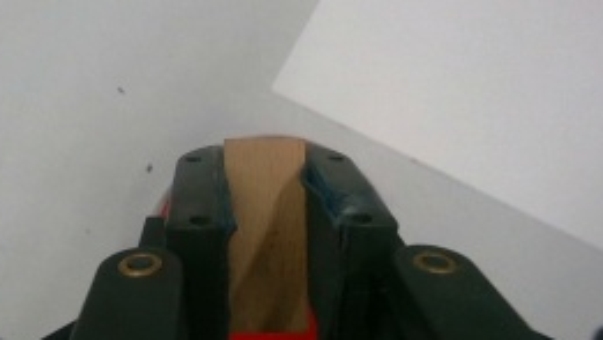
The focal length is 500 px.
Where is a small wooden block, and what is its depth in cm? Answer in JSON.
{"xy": [262, 158], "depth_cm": 10.2}
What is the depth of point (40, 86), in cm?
18.9
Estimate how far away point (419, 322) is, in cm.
6.9
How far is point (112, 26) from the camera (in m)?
0.192
